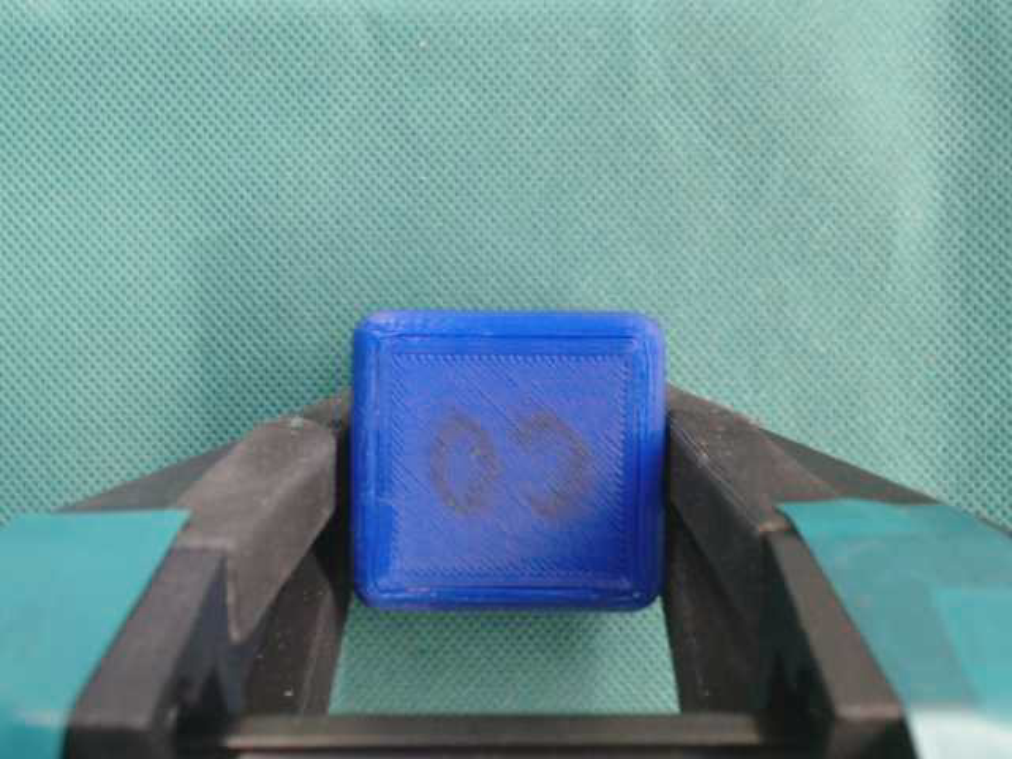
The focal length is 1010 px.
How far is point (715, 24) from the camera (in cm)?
15.5
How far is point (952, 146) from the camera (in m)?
0.155
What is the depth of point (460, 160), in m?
0.156
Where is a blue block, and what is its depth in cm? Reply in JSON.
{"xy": [506, 459], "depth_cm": 12.7}
